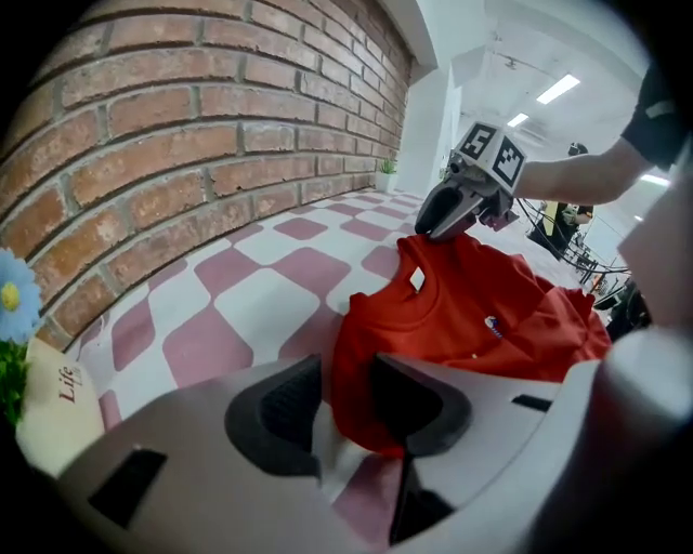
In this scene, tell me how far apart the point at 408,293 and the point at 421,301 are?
14 millimetres

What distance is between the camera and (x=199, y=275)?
0.530ft

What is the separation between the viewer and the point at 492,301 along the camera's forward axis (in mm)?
156

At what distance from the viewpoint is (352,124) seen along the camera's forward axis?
0.367 m

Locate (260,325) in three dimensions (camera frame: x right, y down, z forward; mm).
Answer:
(-75, 43, 128)

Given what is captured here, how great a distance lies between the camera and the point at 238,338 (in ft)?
0.379

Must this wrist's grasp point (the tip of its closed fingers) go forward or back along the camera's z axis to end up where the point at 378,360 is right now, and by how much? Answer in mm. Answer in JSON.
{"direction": "back", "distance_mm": 20}

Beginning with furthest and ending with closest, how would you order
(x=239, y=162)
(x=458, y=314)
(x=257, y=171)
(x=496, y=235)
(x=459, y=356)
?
1. (x=496, y=235)
2. (x=257, y=171)
3. (x=239, y=162)
4. (x=458, y=314)
5. (x=459, y=356)

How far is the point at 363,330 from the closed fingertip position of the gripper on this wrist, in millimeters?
15

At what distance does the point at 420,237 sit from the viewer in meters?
0.238

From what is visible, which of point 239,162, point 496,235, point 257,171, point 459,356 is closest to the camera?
point 459,356

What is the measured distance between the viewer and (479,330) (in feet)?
0.410

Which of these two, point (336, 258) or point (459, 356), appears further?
point (336, 258)

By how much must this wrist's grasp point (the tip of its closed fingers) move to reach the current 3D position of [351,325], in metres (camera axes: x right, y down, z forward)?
(-0.005, -0.018, 0.005)

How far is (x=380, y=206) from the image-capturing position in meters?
0.413

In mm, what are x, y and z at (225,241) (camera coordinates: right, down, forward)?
(-193, -54, 221)

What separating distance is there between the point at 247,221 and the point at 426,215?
0.314m

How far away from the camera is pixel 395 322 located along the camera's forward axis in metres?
0.118

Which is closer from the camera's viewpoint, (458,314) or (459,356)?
(459,356)

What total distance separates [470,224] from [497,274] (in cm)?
8.7

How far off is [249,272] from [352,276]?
12.2 cm

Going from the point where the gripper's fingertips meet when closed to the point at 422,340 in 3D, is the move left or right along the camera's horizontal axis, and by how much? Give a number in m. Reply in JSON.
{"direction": "right", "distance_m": 0.052}

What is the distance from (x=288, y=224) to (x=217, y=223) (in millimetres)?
121

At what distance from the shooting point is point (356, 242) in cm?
24.8

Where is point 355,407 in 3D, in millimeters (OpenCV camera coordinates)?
(5, 87, 90)

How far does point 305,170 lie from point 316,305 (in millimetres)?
322

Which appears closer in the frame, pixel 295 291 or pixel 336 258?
pixel 295 291
